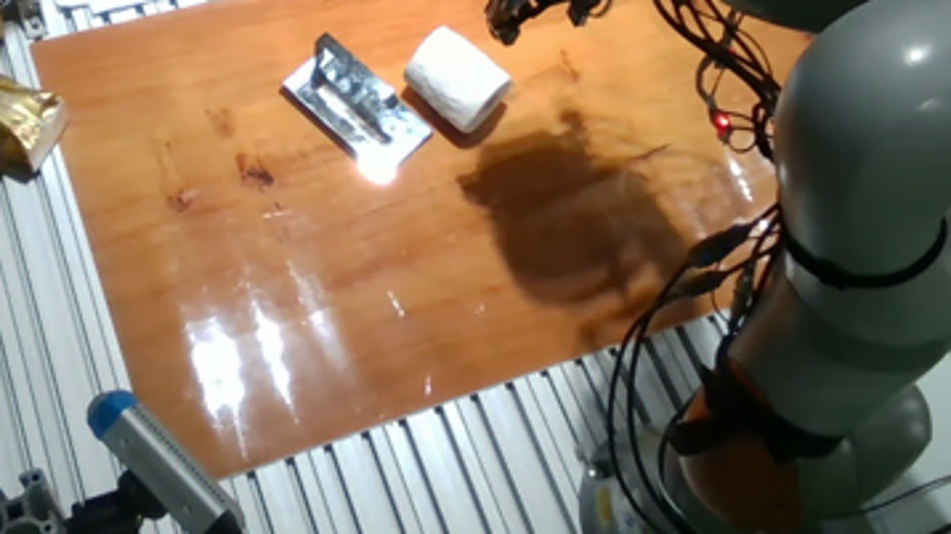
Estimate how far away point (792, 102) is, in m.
0.75
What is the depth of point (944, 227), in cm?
78.7
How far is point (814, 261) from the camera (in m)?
0.83
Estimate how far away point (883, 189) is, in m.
0.72
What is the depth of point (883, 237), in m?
0.76
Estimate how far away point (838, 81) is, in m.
0.72
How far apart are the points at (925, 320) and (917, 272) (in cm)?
5.4
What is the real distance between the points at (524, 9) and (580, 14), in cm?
9.9
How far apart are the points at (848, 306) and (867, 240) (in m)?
0.09
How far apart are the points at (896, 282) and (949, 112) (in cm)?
14.7
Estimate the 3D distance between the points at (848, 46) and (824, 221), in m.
0.12
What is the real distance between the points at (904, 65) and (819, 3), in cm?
14.8
